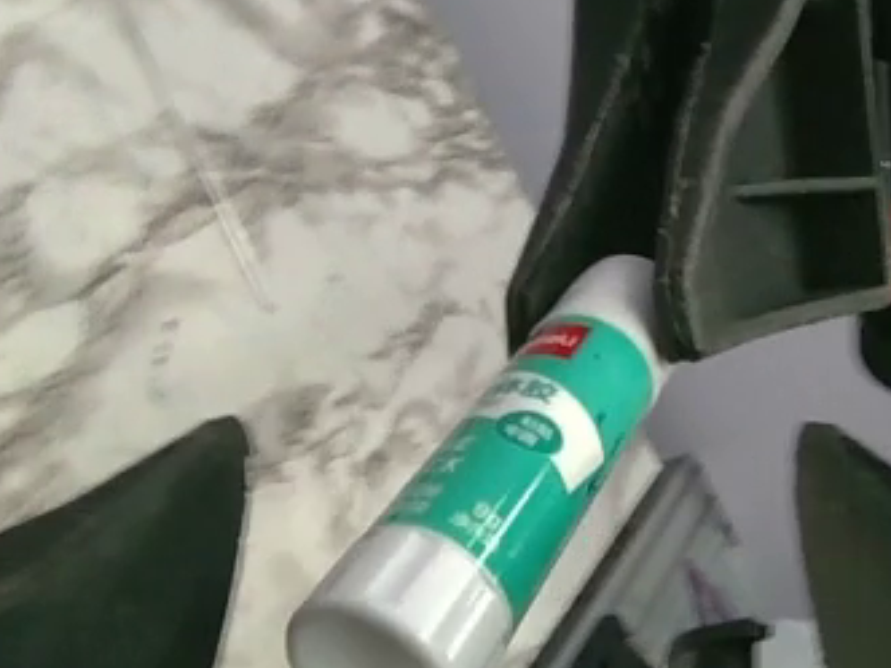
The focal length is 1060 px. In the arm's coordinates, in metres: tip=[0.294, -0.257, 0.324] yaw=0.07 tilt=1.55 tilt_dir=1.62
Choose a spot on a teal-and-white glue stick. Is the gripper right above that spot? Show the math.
Teal-and-white glue stick: at (492, 505)
Spot straight below the gripper: (522, 446)
Error right in the picture: about -0.024 m
Error up in the picture: about -0.024 m
Picture right, in the arm's axes = (cos(yaw), sin(yaw)) = (cos(0.07), sin(0.07)) = (0.998, 0.070)
Picture up, in the arm's axes = (-sin(yaw), cos(yaw)) = (-0.070, 0.998)
Move = error right * picture right + error up * picture up = -0.024 * (0.998, 0.070) + (-0.024) * (-0.070, 0.998) = (-0.022, -0.026) m
Target = tip + move = (0.294, -0.257) + (-0.022, -0.026) = (0.272, -0.283) m
Length of the move = sqrt((-0.022)^2 + (-0.026)^2) = 0.034 m
Lined up (within 0.02 m)? 0.034 >= 0.02, so no
